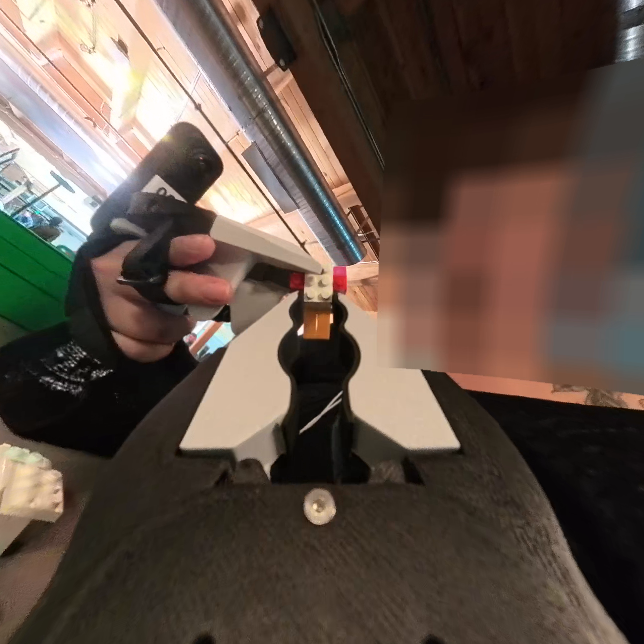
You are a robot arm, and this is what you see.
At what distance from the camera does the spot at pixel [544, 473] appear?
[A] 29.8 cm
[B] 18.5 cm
[B]
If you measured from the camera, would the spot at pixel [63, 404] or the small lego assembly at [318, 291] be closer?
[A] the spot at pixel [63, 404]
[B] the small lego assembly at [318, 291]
[B]
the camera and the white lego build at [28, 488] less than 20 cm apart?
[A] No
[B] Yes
[B]
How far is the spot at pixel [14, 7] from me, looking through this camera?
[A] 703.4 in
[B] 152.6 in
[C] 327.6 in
[B]
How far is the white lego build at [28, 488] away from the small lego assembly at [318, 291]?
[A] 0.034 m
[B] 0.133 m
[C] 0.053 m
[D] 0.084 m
[B]
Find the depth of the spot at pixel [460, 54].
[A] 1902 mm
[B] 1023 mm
[A]
